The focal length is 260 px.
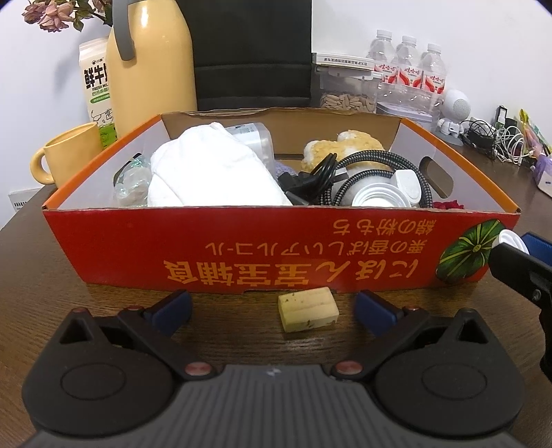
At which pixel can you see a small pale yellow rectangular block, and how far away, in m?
(308, 309), 0.140 m

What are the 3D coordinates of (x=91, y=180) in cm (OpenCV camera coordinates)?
(-14.7, -4.0, 16.7)

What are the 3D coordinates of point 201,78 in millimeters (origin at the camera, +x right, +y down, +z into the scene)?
(-133, -277, 396)

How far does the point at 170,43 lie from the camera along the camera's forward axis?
0.853ft

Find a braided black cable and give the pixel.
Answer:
[368, 155]

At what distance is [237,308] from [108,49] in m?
0.386

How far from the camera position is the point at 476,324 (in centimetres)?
7.0

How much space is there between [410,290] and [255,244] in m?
0.115

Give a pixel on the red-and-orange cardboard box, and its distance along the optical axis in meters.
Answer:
(241, 255), 0.133 meters

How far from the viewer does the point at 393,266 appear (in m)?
0.142

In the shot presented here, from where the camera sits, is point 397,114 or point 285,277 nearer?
point 285,277

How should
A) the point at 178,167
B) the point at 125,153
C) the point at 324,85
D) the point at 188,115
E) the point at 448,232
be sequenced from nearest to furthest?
the point at 448,232
the point at 178,167
the point at 125,153
the point at 188,115
the point at 324,85

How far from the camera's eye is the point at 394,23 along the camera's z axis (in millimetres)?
384

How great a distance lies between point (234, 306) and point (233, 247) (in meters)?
0.045

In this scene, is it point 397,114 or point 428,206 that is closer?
point 428,206

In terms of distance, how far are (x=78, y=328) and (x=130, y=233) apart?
64 mm

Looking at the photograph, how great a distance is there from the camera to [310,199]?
171 millimetres

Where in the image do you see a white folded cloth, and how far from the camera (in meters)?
[210,172], 0.153 meters

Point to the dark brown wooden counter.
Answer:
(37, 275)

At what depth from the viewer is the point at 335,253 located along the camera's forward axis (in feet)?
0.437

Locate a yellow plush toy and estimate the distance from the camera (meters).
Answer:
[348,145], 0.215 meters

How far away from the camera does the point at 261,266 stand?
13.9 cm

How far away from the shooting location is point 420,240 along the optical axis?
128 millimetres
